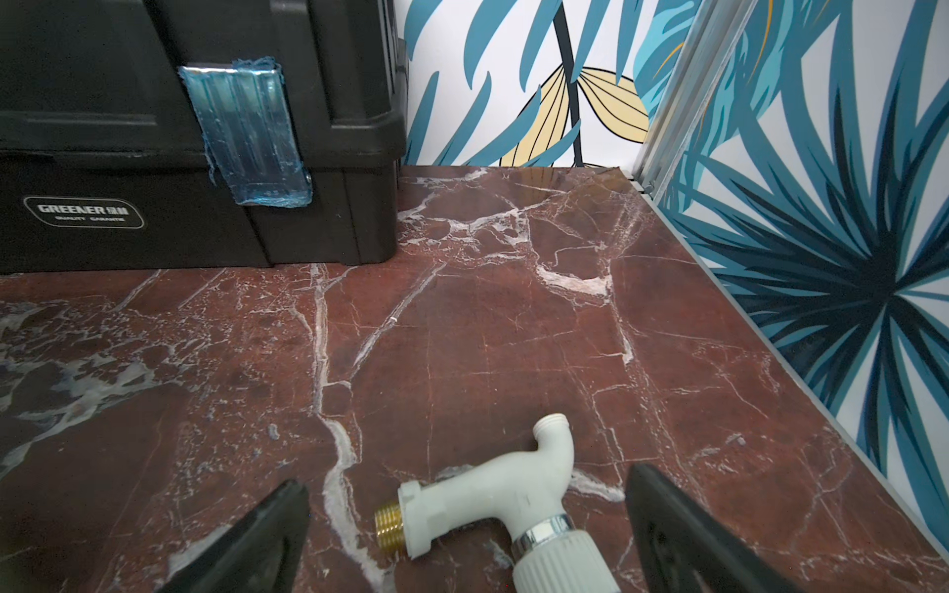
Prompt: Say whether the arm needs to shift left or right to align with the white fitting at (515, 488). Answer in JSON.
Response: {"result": "right"}

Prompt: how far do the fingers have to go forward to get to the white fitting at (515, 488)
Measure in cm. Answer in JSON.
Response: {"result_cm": 3.8}

